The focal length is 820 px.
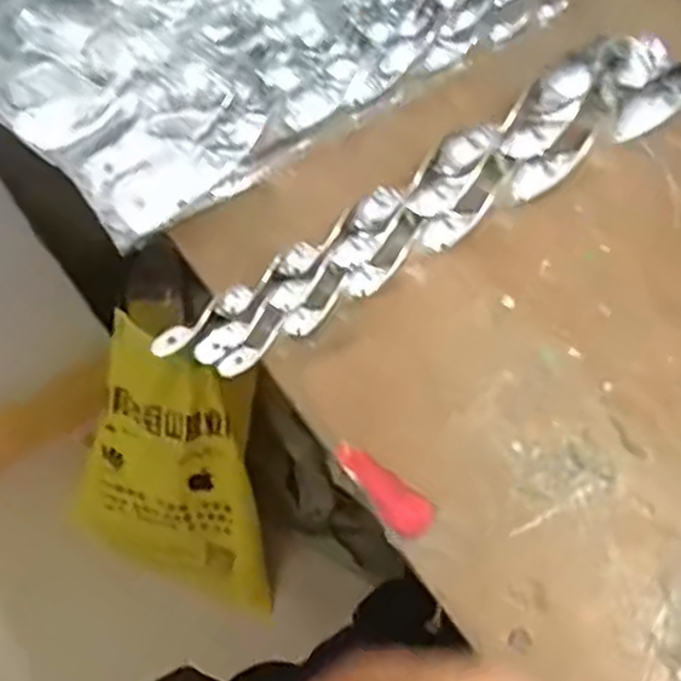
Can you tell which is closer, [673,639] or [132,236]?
[673,639]

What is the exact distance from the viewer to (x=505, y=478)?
0.34 metres

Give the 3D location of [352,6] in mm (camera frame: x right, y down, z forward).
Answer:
(6, -169, 414)

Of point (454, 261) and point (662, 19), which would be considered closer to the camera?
point (454, 261)

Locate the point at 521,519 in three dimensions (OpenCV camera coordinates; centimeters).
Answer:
(7.3, 7.2, 33.0)

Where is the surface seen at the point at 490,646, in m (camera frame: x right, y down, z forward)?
(0.056, 0.115, 0.308)

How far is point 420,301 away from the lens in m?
0.38

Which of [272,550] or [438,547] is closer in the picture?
[438,547]

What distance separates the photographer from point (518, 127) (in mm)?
410

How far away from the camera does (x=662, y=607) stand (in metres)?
0.31

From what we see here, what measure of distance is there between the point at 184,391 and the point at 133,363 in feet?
0.19

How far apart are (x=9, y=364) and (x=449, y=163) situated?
78.8 centimetres

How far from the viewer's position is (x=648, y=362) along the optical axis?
1.187ft

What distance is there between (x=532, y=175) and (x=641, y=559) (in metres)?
0.18

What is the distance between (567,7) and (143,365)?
55.9cm

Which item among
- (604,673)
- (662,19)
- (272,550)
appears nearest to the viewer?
(604,673)

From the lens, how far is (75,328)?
1.05 metres

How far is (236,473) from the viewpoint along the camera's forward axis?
37.40 inches

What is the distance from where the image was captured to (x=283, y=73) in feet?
1.32

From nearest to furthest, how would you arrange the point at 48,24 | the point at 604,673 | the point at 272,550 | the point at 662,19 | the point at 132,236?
the point at 604,673
the point at 48,24
the point at 132,236
the point at 662,19
the point at 272,550

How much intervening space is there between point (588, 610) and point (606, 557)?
22mm

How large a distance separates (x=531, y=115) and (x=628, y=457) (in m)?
0.18

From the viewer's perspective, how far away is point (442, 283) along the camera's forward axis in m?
0.39
